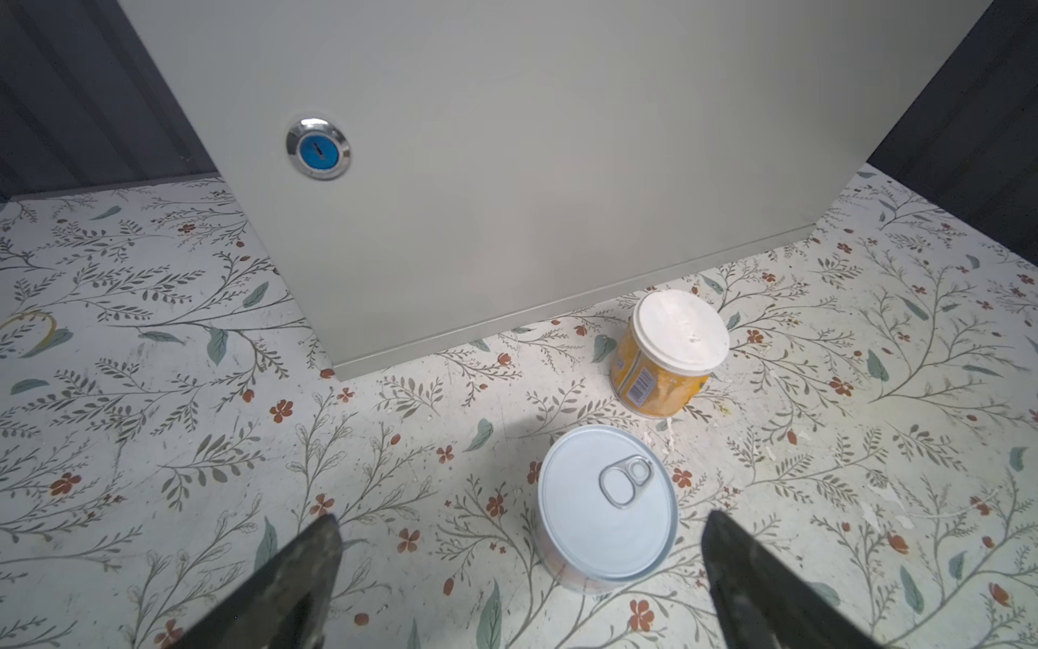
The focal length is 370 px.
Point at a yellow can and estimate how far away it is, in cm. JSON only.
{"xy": [672, 348], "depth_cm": 24.0}
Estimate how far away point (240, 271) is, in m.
0.355
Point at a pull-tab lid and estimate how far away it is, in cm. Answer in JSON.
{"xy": [607, 501], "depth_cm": 19.6}
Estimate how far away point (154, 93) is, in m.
0.407
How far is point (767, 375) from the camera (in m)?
0.322
